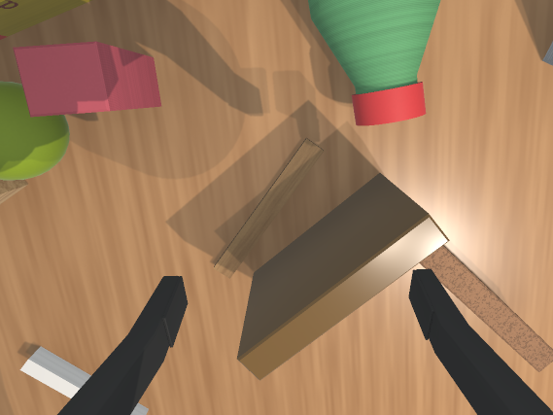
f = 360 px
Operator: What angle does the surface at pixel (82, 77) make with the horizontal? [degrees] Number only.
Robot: 0
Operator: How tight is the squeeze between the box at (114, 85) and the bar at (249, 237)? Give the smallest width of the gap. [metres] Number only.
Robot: 0.07
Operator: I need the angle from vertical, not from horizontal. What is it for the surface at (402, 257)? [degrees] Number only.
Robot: 90
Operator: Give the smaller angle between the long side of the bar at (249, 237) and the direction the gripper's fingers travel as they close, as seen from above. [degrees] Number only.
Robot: 53
